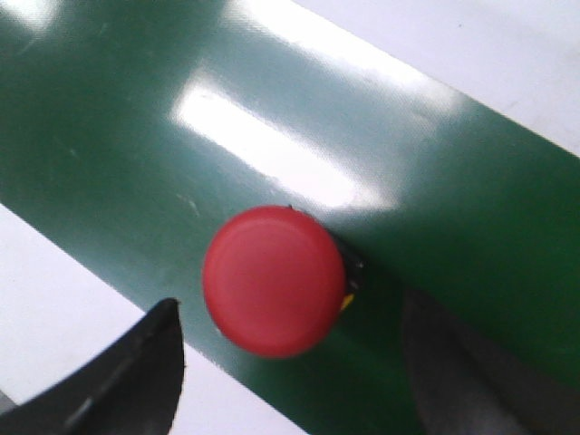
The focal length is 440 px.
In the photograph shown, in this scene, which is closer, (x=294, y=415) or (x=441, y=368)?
(x=441, y=368)

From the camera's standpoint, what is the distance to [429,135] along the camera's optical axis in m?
0.18

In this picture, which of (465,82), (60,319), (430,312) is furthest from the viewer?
(60,319)

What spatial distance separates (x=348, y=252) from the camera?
17.8cm

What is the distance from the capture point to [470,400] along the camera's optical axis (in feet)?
0.26

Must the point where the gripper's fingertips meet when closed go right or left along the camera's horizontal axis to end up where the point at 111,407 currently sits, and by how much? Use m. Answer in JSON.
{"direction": "left", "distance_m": 0.031}

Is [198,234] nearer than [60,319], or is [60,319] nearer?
[198,234]

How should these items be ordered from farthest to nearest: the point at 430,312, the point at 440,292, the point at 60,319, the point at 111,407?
the point at 60,319
the point at 440,292
the point at 430,312
the point at 111,407

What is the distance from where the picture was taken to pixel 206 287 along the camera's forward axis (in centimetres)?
12.3

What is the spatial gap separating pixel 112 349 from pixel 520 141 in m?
0.16

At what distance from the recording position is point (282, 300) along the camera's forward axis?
11.7 centimetres

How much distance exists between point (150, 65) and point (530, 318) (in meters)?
0.19

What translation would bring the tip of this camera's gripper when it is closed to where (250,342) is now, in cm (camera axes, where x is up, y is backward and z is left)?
(-0.4, -0.1, 1.2)

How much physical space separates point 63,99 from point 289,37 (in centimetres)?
10.5

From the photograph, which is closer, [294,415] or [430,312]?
[430,312]

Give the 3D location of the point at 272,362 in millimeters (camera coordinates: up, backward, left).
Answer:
(-65, -187, 9)

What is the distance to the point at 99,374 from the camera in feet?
0.26

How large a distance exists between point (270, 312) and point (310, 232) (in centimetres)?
2.4

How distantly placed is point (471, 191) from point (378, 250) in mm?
43

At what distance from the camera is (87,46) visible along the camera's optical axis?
0.656 feet

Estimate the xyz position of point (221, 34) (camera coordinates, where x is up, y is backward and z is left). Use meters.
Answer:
(0.075, -0.192, 0.031)

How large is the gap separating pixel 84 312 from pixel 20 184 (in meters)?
0.10

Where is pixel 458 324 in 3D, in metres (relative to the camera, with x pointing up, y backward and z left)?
(-0.025, -0.096, -0.035)

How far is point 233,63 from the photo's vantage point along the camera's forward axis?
191 mm

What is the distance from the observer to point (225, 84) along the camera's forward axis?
0.19m

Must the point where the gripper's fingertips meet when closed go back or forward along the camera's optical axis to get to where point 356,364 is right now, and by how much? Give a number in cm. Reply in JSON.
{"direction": "forward", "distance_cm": 6.2}

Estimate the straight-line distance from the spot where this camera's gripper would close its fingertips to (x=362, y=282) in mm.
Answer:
67
